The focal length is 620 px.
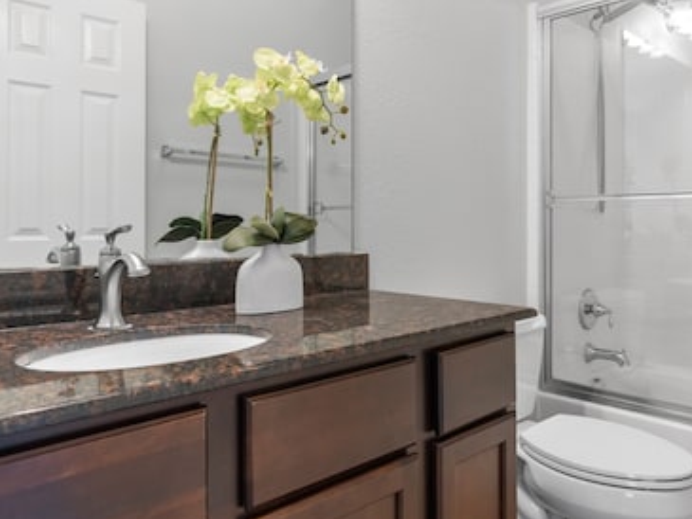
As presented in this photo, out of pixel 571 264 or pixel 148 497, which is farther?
pixel 571 264

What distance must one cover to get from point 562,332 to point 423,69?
3.74 feet

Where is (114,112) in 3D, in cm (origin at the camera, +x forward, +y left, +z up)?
(121, 43, 28)

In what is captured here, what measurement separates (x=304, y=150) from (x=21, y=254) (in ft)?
2.09

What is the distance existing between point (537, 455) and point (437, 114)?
3.30ft

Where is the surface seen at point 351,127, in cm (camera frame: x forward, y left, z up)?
(162, -2, 35)

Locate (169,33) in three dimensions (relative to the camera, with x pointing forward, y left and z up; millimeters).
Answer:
(1275, 355, 464)

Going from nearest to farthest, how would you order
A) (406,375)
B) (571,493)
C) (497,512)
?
(406,375)
(497,512)
(571,493)

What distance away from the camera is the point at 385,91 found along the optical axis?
169 cm

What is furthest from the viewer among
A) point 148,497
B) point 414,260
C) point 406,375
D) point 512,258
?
point 512,258

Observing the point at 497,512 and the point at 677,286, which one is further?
the point at 677,286

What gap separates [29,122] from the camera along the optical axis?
3.63 ft

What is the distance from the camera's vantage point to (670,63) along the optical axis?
223 centimetres

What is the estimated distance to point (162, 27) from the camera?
4.15 feet

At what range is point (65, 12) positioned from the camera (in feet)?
3.75

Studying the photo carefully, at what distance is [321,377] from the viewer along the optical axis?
874 mm

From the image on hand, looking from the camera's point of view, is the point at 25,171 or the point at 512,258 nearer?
the point at 25,171

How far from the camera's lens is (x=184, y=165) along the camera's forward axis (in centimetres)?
130

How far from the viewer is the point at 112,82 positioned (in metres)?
1.21

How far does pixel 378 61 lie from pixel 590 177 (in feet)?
3.48

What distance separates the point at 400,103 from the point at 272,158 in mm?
488

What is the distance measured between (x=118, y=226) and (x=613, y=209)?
1800mm

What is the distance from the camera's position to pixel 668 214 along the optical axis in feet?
7.23
